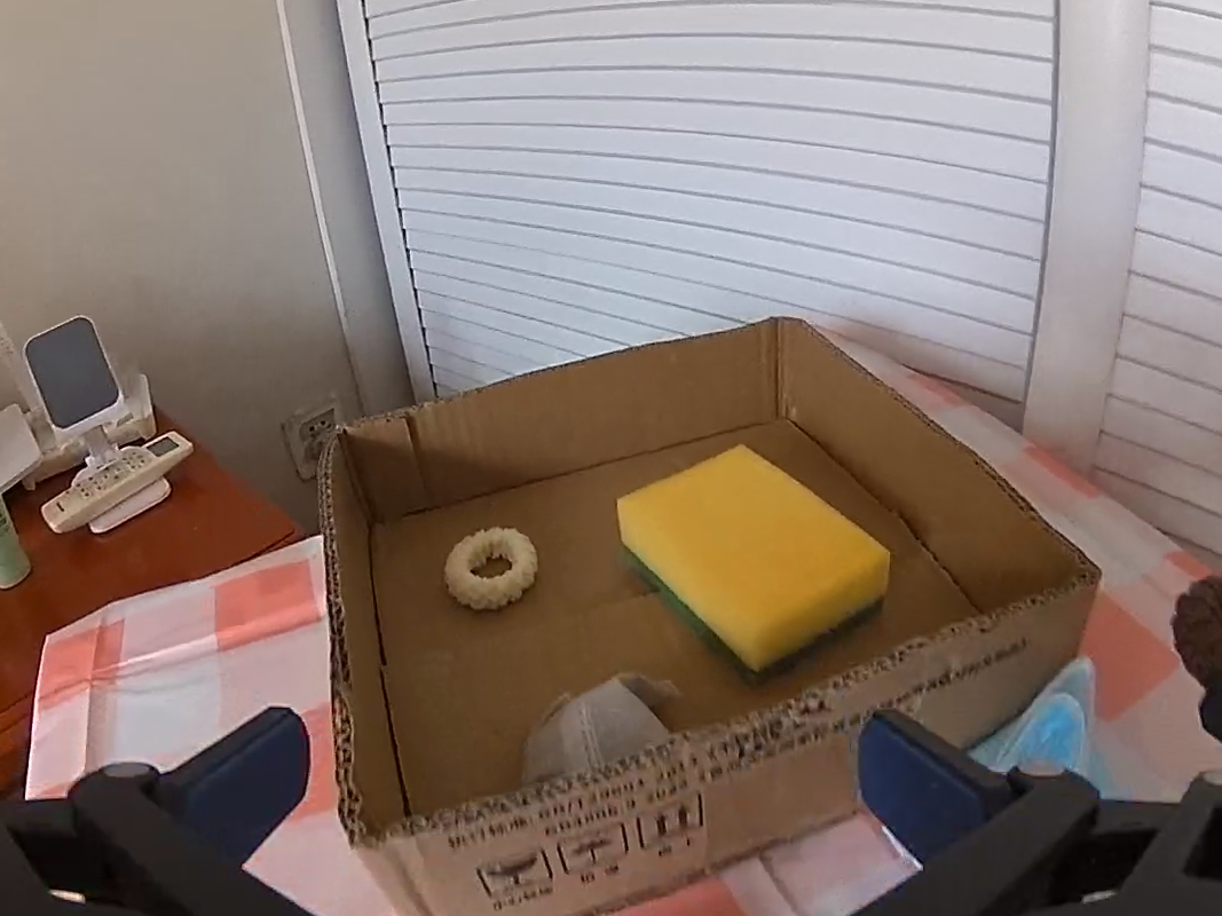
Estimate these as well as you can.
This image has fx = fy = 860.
Ignore everything else; how wide is the cream scrunchie, in centimetres? Leave out the unit.
4.2
Next, the distance between the pale blue soft toy at pixel x=1054, y=729 and the cream scrunchie at pixel x=468, y=585. Answer in centimetres. Leave out the unit.
24.3
Between the pale blue soft toy at pixel x=1054, y=729 and the yellow sponge, what's closest to the camera?
pale blue soft toy
